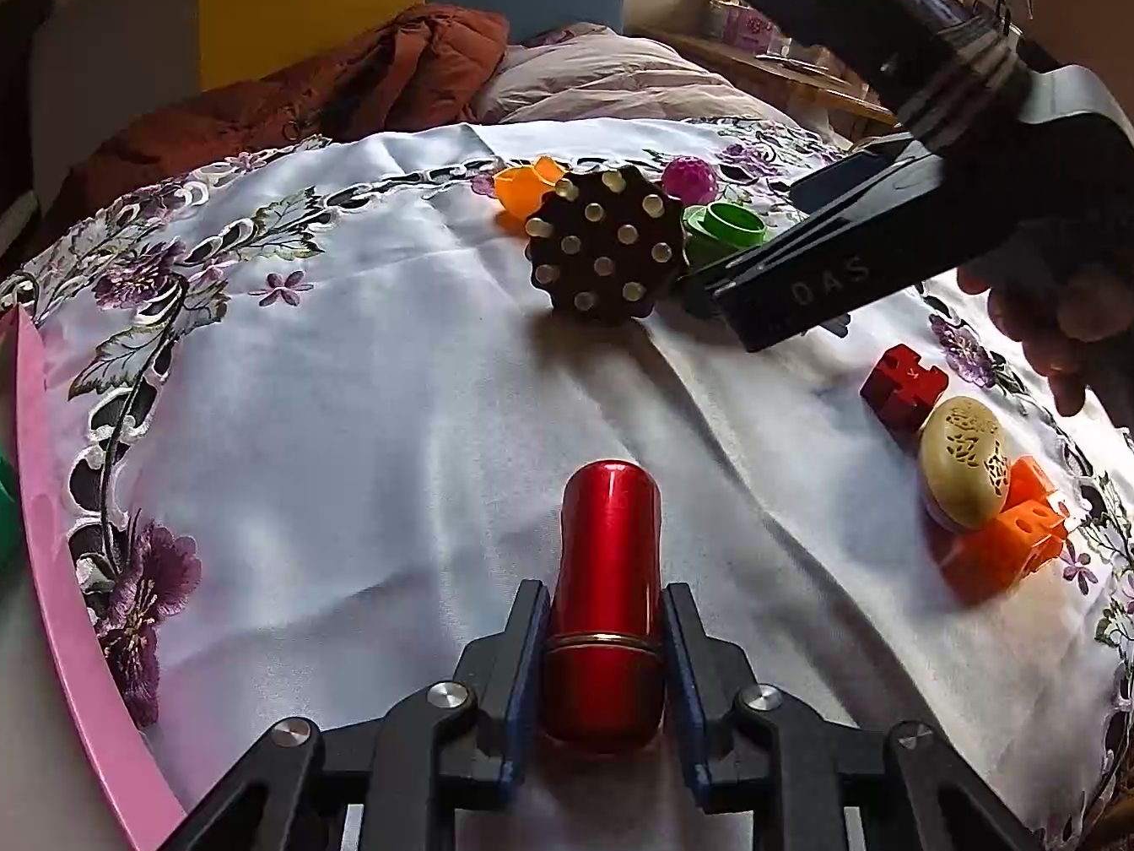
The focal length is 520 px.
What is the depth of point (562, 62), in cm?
50.5
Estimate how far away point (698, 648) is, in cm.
9.1
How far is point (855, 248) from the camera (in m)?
0.10
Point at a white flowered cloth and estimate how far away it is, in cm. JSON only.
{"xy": [379, 411], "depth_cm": 15.2}
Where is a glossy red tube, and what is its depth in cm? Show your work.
Position in the image: (609, 546)
Edges: (552, 607), (659, 607)
Size in the image = 659 - 552 = 107 px
Physical size ≈ 2.3 cm
Depth = focal length * physical size / size in the image = 520 * 2.3 / 107 = 11.2 cm
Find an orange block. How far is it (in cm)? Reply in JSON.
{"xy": [1012, 537], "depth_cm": 13.6}
